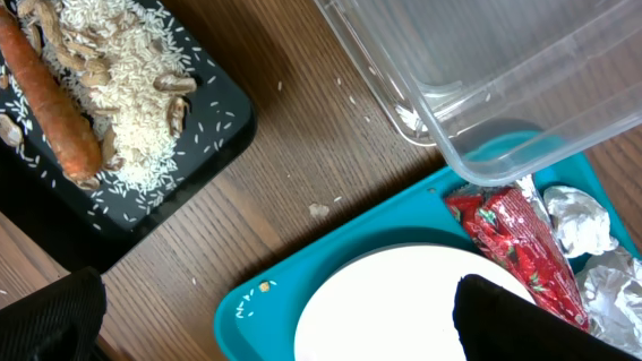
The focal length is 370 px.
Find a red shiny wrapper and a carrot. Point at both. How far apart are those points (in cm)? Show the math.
Red shiny wrapper: at (510, 232), depth: about 24.0 cm
Carrot: at (65, 125), depth: about 24.4 cm
Offset across the image: about 30.3 cm
Depth offset = 24.4 - 24.0 = 0.4 cm
Straight-line distance = sqrt(offset across the image^2 + depth offset^2) = sqrt(30.3^2 + 0.4^2) = 30.3 cm
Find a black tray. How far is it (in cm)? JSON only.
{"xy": [100, 235], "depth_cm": 29.6}
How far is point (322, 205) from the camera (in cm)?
27.9
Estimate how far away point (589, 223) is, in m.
0.228
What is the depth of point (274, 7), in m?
0.243
